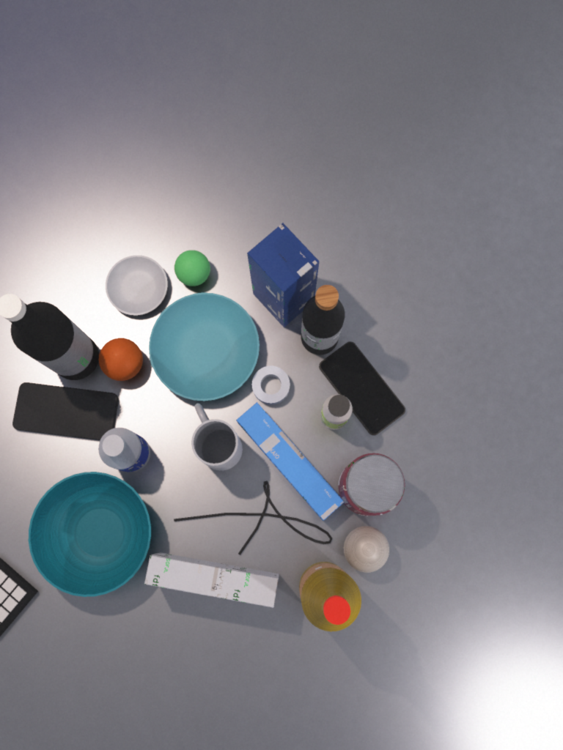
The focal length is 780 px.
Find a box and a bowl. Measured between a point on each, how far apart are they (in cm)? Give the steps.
Box: pixel (212, 578), depth ≈ 108.4 cm
Bowl: pixel (89, 534), depth ≈ 118.6 cm
Difference in the image plane ≈ 19.9 cm
Depth difference = 118.6 - 108.4 = 10.2 cm
Straight-line distance = √(difference in the image plane² + depth difference²) = √(19.9² + 10.2²) = 22.4 cm
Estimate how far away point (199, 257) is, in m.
1.214
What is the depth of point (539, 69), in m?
1.325
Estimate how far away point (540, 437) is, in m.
1.212
